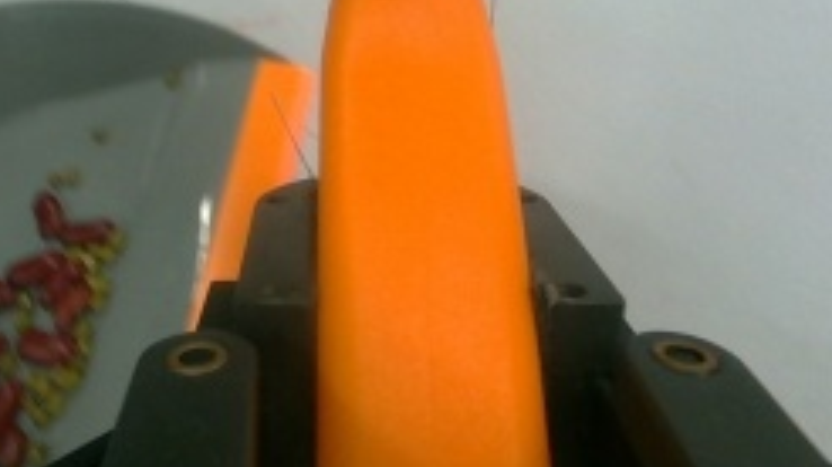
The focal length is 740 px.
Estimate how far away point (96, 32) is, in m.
0.247
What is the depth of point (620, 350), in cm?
7.4
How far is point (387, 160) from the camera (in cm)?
8.4
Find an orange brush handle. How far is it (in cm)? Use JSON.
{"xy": [434, 461], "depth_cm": 7.0}
